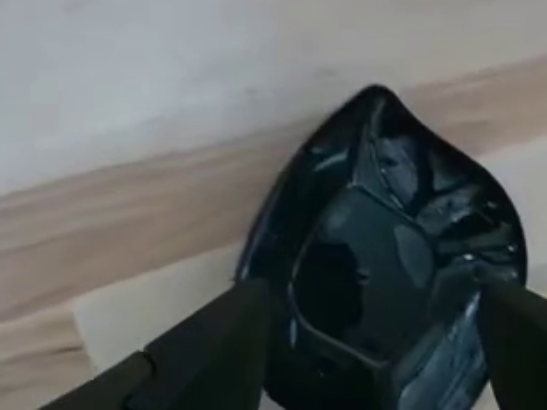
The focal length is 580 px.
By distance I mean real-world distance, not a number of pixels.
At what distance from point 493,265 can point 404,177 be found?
1.51 inches

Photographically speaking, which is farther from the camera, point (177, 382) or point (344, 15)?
point (344, 15)

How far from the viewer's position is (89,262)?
17.2 cm

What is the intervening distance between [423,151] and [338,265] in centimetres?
4.1

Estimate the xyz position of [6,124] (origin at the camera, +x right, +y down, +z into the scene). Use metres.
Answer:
(-0.075, -0.023, 0.169)

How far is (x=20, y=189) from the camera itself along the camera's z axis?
169 mm

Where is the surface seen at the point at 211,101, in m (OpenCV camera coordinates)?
(-0.018, -0.032, 0.178)

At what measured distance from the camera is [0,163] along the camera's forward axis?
16.8cm

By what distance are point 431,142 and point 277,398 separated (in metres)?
0.084

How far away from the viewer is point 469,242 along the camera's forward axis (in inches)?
6.43

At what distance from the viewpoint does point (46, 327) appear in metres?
0.170

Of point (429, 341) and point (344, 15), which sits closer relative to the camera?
point (429, 341)

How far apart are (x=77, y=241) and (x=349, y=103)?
88 millimetres

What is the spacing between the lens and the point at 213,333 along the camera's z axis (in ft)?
0.266

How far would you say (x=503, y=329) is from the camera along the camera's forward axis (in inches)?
3.57

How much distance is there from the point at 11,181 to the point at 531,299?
14.2 centimetres

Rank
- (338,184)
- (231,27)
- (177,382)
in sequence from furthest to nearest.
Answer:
1. (231,27)
2. (338,184)
3. (177,382)

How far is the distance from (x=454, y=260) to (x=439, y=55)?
72 mm

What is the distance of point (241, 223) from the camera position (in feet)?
0.588

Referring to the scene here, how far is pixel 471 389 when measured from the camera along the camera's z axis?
0.165 metres

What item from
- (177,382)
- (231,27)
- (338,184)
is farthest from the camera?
(231,27)

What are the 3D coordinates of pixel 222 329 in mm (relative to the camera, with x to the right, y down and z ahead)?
(-7, 18, 82)

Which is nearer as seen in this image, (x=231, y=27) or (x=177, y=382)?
(x=177, y=382)
